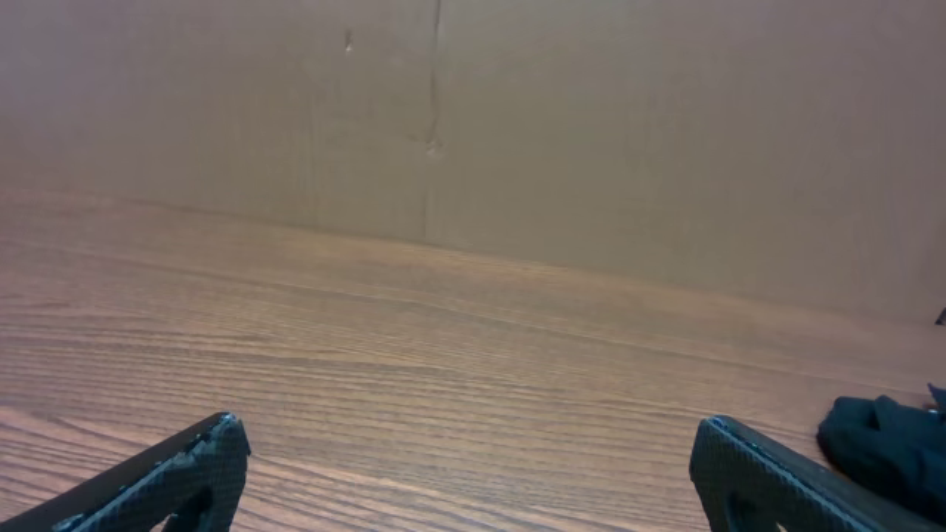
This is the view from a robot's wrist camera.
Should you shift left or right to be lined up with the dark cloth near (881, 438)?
right
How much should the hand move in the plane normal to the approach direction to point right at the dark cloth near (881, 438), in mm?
316 millimetres to the right, 202 millimetres down
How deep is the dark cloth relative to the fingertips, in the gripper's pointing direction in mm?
around 208 millimetres
